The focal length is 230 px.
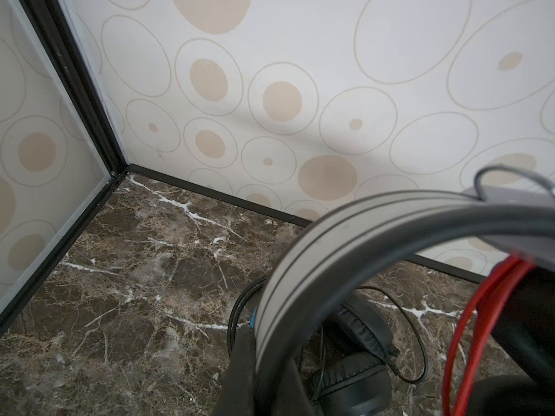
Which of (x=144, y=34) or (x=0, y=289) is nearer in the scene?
(x=144, y=34)

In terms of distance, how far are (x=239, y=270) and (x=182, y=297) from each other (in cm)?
10.0

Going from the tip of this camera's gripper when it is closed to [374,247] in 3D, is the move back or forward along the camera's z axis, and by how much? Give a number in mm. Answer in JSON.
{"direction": "back", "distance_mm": 34}

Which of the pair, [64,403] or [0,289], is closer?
[64,403]

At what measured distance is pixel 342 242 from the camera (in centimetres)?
6.7

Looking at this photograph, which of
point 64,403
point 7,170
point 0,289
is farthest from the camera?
point 0,289

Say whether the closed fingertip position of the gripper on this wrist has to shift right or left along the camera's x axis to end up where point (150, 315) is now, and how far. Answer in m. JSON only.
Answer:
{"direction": "left", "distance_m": 0.184}

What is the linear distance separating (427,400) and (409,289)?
15.7 cm

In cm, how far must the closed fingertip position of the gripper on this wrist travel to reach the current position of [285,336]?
3.8

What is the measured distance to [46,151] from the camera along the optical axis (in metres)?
0.346

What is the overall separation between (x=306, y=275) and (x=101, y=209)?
1.568 ft

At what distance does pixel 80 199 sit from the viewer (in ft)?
1.441

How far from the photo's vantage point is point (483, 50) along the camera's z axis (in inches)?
10.31

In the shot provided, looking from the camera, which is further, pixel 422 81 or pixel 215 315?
pixel 215 315

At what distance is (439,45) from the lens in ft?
0.869

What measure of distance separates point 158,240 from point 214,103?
0.789 ft

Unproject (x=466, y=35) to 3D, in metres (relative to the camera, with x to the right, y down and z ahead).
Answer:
(0.192, -0.165, 0.255)

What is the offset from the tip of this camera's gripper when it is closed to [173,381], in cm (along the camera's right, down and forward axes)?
(-13.2, 16.8, 20.9)

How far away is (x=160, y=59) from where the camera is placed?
0.323 metres

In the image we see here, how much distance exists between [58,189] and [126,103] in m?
0.188

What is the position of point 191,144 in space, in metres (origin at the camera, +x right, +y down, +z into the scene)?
(-0.165, -0.112, 0.430)

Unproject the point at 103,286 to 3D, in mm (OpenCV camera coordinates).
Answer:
(-272, 115, 342)

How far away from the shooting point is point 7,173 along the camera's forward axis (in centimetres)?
29.9

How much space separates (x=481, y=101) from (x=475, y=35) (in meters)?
0.076

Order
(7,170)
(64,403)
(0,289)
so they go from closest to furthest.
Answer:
1. (64,403)
2. (7,170)
3. (0,289)

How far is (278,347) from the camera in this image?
0.062 meters

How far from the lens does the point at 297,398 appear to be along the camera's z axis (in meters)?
0.059
